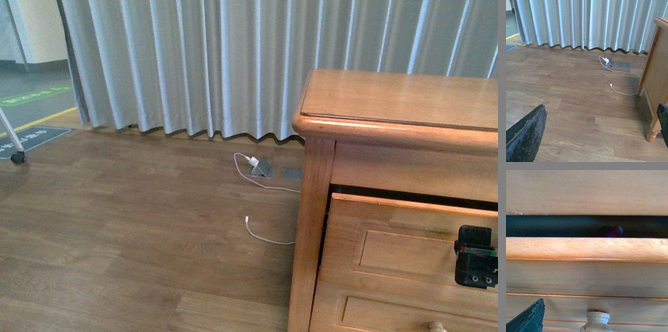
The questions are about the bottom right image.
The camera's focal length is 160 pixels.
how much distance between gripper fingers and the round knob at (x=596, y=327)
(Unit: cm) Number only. 2.6
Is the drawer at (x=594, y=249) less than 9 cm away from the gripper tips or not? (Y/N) Y
